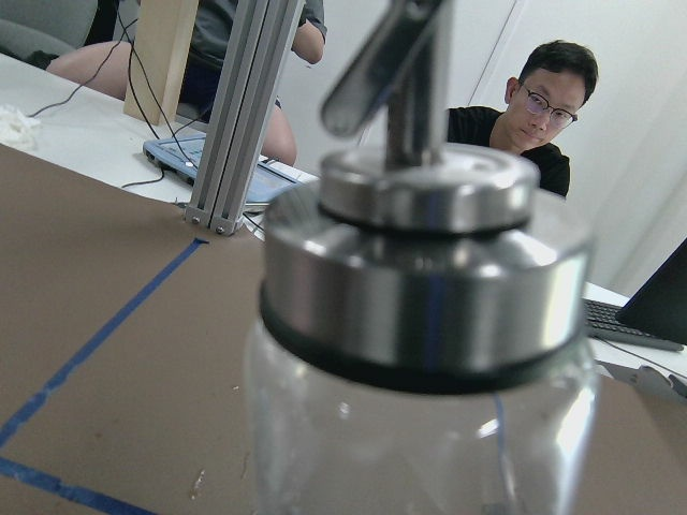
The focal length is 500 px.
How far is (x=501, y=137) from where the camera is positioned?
1334mm

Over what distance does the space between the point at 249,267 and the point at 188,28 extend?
87.0 cm

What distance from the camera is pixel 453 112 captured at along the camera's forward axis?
1.397 meters

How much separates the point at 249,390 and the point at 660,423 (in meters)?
0.525

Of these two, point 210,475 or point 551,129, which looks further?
point 551,129

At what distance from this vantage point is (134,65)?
1.168m

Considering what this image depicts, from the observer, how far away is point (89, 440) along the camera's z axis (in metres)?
0.330

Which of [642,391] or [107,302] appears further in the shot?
[642,391]

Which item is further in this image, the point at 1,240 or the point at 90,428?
the point at 1,240

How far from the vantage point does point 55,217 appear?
542 millimetres

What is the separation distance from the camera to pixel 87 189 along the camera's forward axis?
24.26 inches

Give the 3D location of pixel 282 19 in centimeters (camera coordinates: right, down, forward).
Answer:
(-6.5, -24.8, 52.1)

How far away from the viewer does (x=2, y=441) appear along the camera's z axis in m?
0.309

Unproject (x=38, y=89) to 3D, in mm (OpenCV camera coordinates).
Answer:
(-719, -390, 1160)

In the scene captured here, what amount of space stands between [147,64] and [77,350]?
3.188 feet

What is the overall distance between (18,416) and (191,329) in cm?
15.7

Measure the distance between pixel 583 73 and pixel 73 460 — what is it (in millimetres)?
1243

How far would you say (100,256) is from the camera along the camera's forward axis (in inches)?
20.02

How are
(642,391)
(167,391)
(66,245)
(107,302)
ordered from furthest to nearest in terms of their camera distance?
(642,391)
(66,245)
(107,302)
(167,391)

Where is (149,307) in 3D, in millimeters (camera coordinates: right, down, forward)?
(-184, 49, 469)

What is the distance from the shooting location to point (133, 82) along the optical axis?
118.3cm

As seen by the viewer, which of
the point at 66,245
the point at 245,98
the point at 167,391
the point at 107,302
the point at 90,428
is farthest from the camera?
the point at 245,98

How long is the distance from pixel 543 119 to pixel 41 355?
1.169 metres
